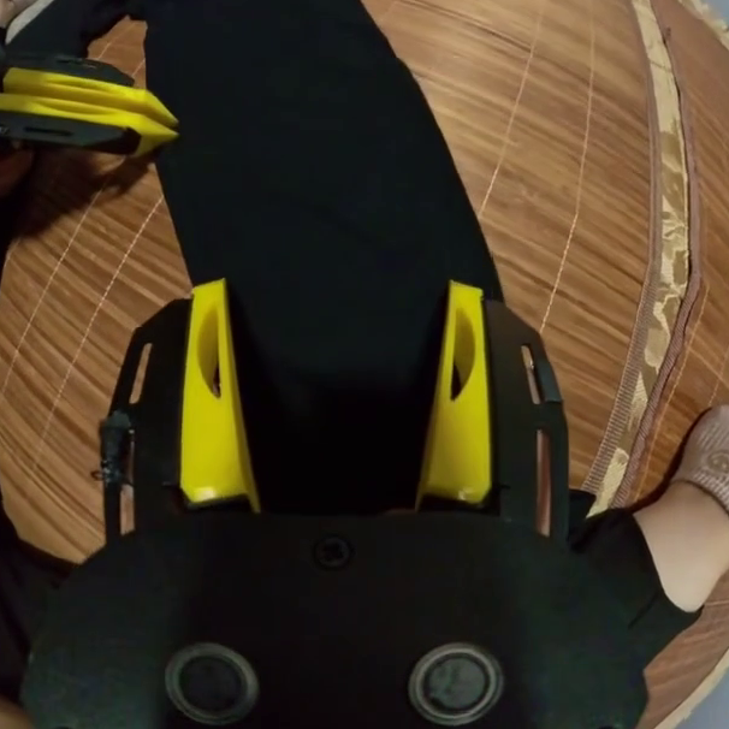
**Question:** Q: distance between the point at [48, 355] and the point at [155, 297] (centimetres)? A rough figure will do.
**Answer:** about 17cm

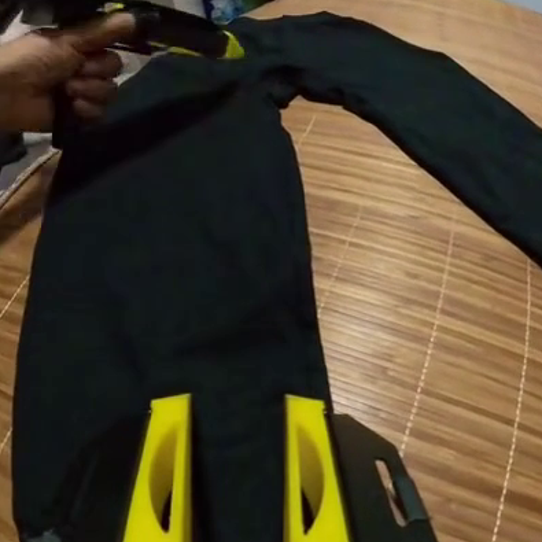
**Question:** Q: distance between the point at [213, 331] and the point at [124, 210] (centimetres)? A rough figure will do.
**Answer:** about 23cm

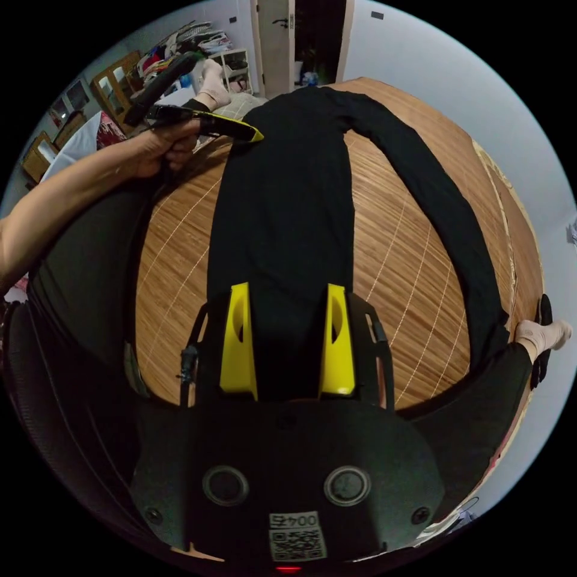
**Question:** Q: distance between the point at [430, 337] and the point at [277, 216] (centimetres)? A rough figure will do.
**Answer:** about 46cm

